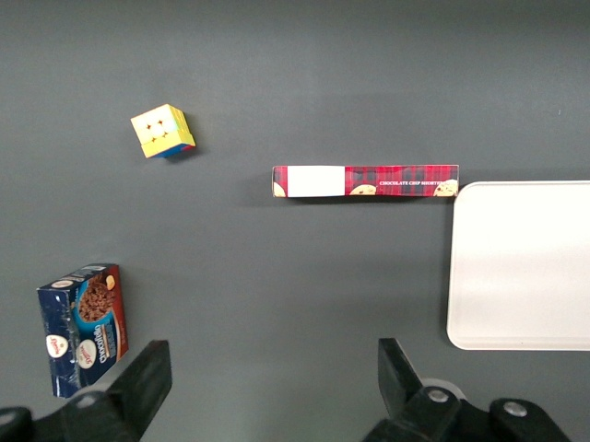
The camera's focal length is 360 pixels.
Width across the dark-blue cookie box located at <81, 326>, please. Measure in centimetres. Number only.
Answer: 12.0
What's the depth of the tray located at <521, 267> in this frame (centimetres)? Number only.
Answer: 54.0
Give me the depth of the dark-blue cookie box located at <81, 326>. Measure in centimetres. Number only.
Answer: 48.7
